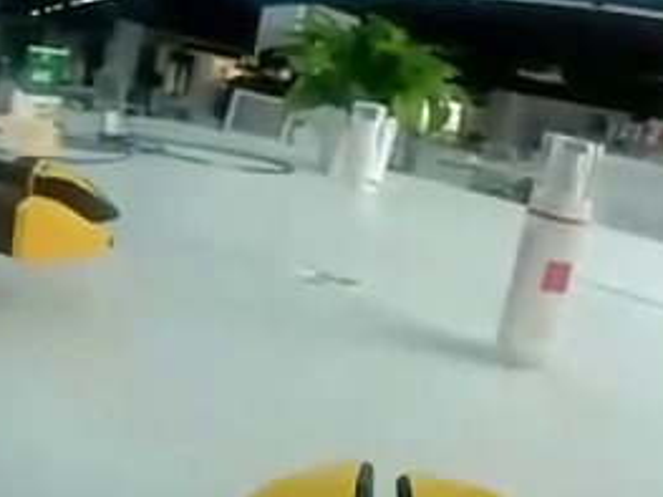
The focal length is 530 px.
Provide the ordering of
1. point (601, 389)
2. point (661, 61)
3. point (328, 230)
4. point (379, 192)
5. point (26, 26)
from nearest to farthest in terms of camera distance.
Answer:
1. point (601, 389)
2. point (328, 230)
3. point (379, 192)
4. point (661, 61)
5. point (26, 26)

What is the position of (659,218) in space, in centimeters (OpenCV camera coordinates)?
(71.8, -5.9, 102.4)

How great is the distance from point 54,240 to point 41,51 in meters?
0.676

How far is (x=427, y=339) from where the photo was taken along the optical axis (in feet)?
0.967

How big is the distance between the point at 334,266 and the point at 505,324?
16.3 centimetres

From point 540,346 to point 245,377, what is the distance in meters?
0.153

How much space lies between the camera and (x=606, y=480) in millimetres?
168

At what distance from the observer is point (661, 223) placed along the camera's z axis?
1.020 metres

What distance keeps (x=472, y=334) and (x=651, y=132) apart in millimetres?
4870

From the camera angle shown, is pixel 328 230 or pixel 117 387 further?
pixel 328 230

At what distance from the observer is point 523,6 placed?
168.08 inches

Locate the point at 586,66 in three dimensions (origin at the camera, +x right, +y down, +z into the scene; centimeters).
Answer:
(231.2, -166.0, 432.2)

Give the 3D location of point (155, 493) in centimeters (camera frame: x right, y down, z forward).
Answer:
(-5.3, 7.1, 13.9)

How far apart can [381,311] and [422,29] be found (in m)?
4.988

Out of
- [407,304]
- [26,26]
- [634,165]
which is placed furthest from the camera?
[26,26]

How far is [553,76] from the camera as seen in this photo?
4.443 m

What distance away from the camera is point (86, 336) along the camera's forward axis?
22.4 centimetres

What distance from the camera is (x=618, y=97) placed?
424.1 centimetres

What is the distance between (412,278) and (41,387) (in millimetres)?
292

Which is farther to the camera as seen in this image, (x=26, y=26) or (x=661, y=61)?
(x=26, y=26)

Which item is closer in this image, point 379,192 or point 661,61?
point 379,192

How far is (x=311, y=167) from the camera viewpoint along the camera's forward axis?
3.718 feet

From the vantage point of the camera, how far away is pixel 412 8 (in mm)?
4727
